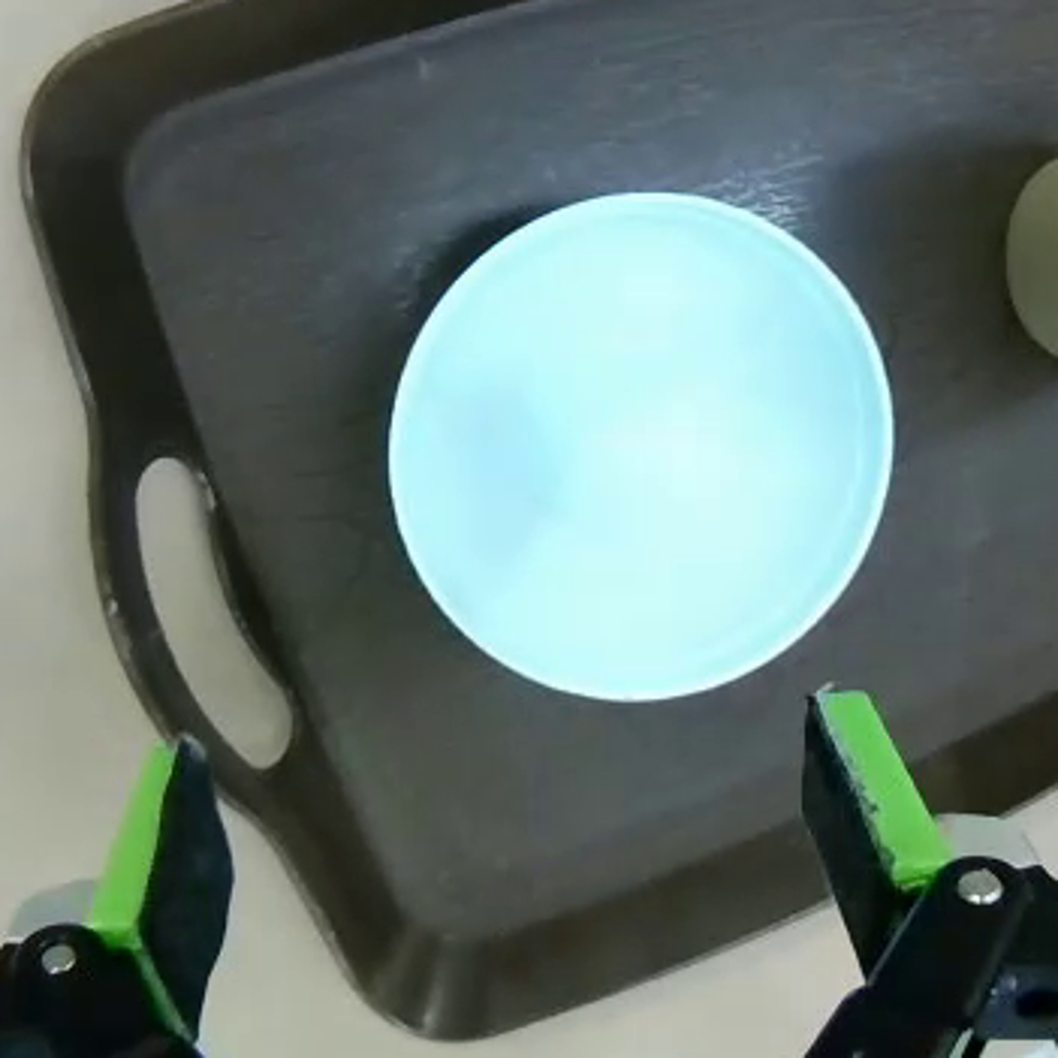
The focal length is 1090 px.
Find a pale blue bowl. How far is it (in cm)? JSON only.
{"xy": [640, 426], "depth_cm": 26.6}
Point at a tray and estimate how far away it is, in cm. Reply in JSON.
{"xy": [836, 37], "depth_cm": 29.4}
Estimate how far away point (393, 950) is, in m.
0.284
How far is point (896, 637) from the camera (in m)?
0.316
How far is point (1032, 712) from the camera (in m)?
0.330
